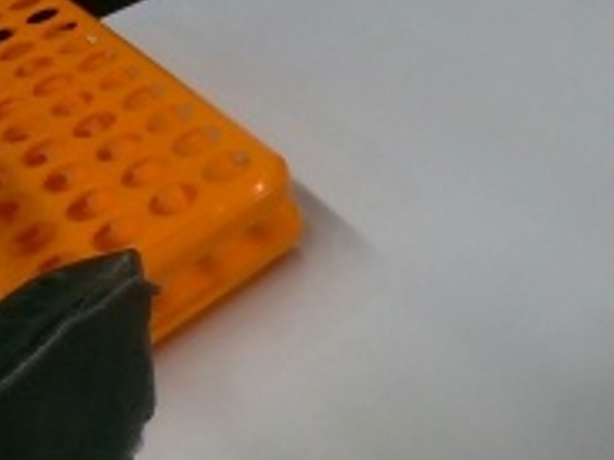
Input: Give me the depth of the point at (x=397, y=55).
Output: 39.3 cm
Input: Give me the depth of the point at (x=286, y=115).
Output: 37.5 cm
Input: Give me the depth of the point at (x=515, y=330).
Output: 25.1 cm
